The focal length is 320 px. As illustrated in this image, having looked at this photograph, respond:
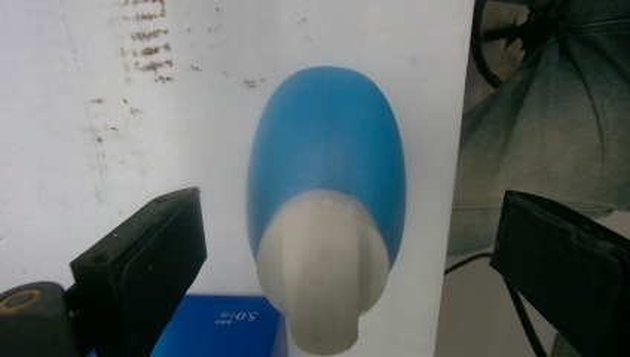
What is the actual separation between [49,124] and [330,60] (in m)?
0.237

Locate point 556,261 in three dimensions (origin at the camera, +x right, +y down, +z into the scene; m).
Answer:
(0.055, 0.019, 0.073)

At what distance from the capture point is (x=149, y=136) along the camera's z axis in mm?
264

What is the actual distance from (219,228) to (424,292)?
0.635 ft

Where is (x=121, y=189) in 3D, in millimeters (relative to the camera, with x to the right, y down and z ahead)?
(-169, 9, 279)

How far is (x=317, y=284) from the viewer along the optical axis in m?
0.072

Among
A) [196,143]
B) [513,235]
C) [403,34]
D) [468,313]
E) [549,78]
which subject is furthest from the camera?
[468,313]

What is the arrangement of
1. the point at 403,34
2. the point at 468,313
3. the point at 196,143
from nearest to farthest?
the point at 403,34, the point at 196,143, the point at 468,313

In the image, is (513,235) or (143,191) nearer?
(513,235)

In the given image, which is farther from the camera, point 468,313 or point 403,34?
point 468,313

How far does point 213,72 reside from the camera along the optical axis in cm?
24.8

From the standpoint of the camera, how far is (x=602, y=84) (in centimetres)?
34.4

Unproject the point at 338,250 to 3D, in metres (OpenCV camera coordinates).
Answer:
(0.005, 0.016, 0.073)

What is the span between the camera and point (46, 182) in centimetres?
28.0

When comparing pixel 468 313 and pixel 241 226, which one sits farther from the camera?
pixel 468 313

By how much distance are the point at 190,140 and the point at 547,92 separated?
0.383m

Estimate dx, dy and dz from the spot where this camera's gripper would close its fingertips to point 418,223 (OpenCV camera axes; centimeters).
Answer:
(7.8, 3.1, 16.1)

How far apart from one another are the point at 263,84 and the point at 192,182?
0.337 feet

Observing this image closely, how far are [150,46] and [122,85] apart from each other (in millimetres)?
39

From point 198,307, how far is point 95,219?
0.122 m

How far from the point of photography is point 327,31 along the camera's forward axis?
0.236m

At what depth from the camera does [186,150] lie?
26.6cm

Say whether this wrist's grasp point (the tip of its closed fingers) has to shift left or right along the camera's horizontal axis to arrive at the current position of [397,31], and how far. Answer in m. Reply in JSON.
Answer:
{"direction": "right", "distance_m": 0.050}

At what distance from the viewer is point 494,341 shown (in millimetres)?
1085

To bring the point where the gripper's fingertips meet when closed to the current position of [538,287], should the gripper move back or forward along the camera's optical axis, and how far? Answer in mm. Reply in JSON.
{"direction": "back", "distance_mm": 35}

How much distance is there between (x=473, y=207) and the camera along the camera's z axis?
0.365 m

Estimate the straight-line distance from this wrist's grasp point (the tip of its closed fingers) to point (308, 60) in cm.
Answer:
16.2
